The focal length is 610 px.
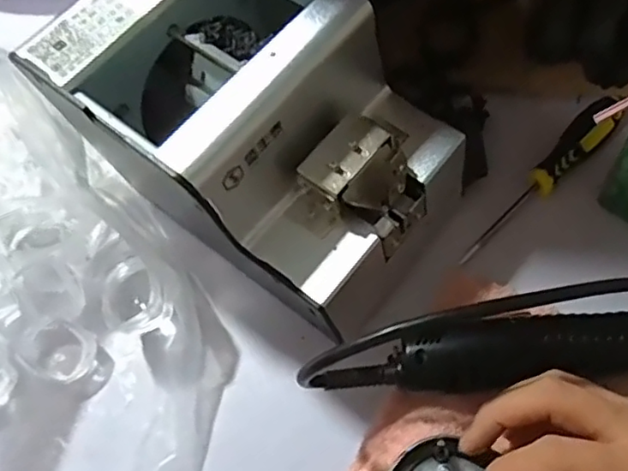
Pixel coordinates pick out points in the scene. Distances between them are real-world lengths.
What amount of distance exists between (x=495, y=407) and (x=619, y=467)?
6.0 cm

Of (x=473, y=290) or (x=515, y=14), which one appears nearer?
(x=473, y=290)

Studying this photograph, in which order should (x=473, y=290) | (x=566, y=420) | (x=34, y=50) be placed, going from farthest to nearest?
(x=473, y=290), (x=34, y=50), (x=566, y=420)

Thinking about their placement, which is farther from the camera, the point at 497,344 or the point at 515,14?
the point at 515,14

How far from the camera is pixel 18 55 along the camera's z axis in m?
0.310

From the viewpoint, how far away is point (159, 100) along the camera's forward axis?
0.351 m

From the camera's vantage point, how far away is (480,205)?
0.381m

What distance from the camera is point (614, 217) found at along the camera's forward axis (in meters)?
0.363

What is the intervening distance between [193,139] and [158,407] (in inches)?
7.04

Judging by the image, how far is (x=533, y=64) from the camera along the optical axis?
1.299 feet

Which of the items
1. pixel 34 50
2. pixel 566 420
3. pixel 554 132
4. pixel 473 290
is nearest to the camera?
pixel 566 420

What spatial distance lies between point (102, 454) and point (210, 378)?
71 mm

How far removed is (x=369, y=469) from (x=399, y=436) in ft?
0.078

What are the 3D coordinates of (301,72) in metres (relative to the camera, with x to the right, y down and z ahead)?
(-0.004, -0.075, 0.286)

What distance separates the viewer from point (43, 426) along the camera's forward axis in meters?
0.388

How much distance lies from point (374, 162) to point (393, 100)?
0.163ft

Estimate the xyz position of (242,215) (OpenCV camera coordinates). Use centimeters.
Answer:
(-3.7, -1.1, 34.3)

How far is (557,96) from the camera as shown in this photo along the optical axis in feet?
1.310

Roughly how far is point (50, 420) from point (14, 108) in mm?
179

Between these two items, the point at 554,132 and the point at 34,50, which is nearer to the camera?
the point at 34,50

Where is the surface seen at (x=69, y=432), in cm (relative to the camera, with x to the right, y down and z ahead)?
(-13.8, 11.5, 38.4)

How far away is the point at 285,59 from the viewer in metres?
0.283

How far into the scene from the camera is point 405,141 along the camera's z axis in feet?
1.069
